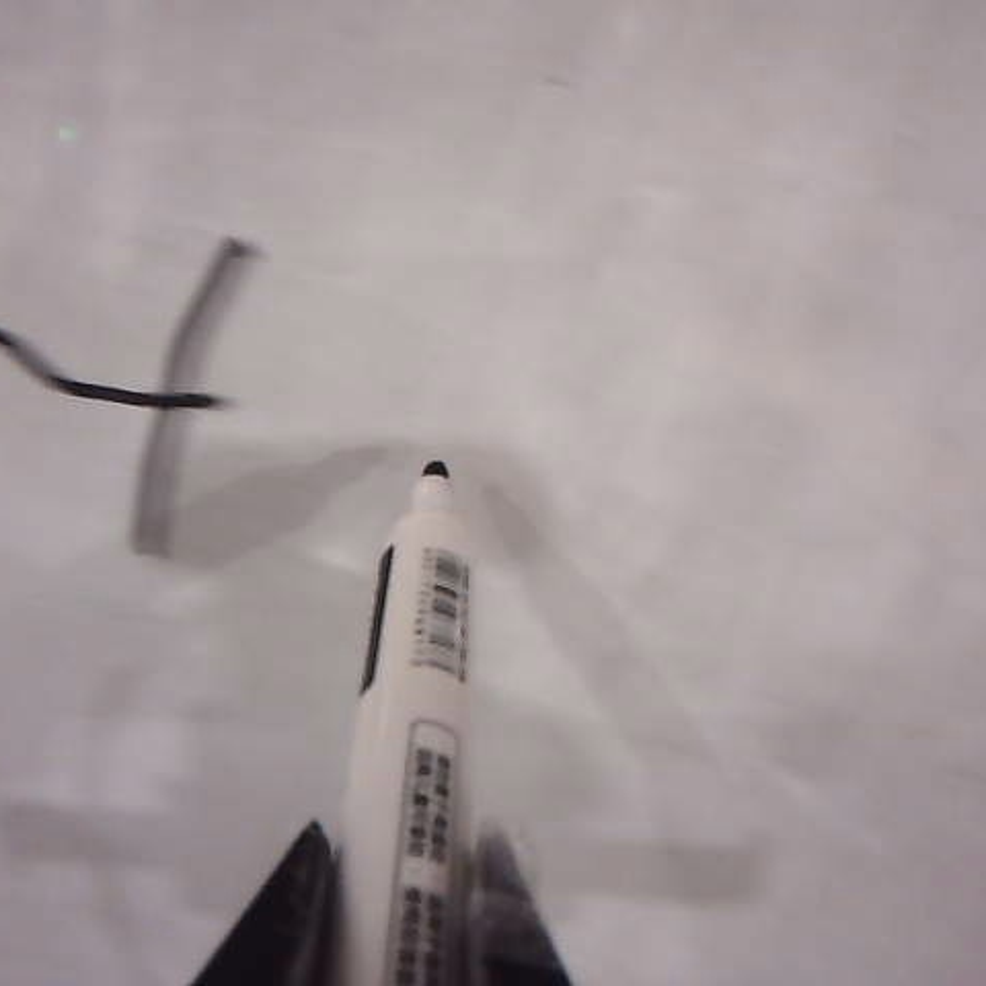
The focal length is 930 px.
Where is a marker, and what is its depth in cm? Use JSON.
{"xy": [403, 812], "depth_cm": 9.7}
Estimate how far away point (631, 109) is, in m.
0.153
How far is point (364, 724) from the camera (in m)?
0.110
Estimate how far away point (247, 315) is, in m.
0.173
